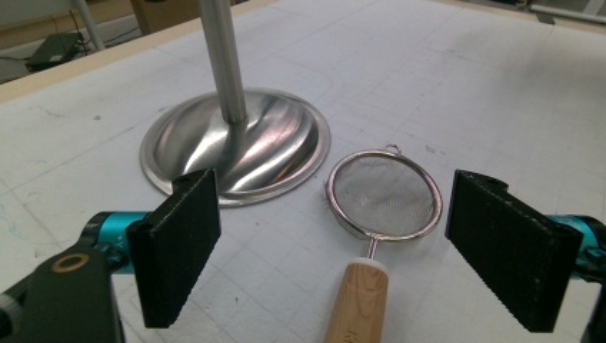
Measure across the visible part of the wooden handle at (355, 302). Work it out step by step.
True size ≈ 2.2 cm
Endpoints: (337, 299), (385, 307)
Size in the image = √((385 − 337)² + (307 − 299)²) = 49 px
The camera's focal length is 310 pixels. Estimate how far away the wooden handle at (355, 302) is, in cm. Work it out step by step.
Depth = focal length × true size ÷ size in the image = 310 × 2.2 ÷ 49 = 13.9 cm
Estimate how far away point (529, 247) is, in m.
0.069
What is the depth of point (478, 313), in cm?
15.3
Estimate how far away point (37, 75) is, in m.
0.332
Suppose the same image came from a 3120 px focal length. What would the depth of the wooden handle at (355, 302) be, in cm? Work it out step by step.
Depth = focal length × true size ÷ size in the image = 3120 × 2.2 ÷ 49 = 140.1 cm
